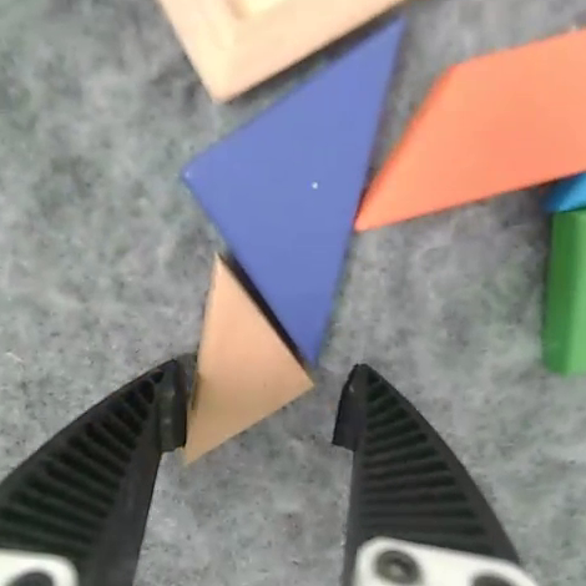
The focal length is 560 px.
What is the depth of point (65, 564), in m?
0.072
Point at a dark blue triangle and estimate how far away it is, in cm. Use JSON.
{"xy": [311, 215], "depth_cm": 10.7}
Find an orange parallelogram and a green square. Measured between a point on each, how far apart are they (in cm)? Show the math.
Orange parallelogram: at (498, 121), depth ≈ 10.5 cm
Green square: at (580, 291), depth ≈ 11.5 cm
Gap in the image plane ≈ 3.8 cm
Depth gap = 11.5 − 10.5 = 1.0 cm
Total distance = √(gap in the image plane² + depth gap²) = √(3.8² + 1.0²) = 3.9 cm
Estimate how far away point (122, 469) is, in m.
0.092
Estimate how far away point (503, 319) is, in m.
0.126
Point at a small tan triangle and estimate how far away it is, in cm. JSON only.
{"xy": [236, 373], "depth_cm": 11.5}
